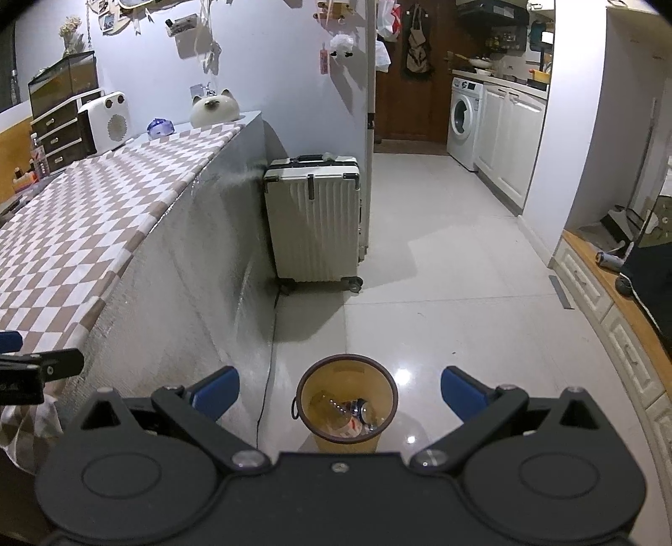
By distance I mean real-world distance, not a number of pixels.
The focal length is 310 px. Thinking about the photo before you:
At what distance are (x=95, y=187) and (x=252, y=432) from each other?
2.611ft

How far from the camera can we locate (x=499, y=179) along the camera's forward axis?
199.8 cm

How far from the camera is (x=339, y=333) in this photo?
1199 millimetres

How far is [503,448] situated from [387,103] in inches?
132.37

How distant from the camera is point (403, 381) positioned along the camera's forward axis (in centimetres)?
103.8

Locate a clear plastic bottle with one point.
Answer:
[328,405]

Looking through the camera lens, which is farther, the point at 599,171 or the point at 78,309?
the point at 599,171

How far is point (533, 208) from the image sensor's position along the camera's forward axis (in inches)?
63.31

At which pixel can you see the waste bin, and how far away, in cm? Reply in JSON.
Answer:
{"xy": [346, 440], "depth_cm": 63.5}

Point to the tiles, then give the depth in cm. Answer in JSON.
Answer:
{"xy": [462, 294], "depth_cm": 134.7}

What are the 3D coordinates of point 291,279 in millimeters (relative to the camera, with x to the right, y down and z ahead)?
(-217, -52, 1321)

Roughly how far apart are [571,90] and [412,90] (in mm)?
2007

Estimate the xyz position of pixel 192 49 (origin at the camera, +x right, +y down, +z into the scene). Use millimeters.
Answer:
(-575, -927, 822)

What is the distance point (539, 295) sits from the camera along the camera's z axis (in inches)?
52.05

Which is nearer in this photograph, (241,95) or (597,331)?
(241,95)

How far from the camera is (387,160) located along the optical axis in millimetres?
2645

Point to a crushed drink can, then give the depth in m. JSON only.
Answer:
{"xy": [360, 412], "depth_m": 0.859}

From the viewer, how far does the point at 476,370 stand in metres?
1.049

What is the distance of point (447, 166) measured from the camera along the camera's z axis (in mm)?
2566

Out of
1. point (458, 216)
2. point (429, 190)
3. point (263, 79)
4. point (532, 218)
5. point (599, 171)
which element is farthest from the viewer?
point (429, 190)

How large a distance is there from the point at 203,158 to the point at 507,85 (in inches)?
82.41
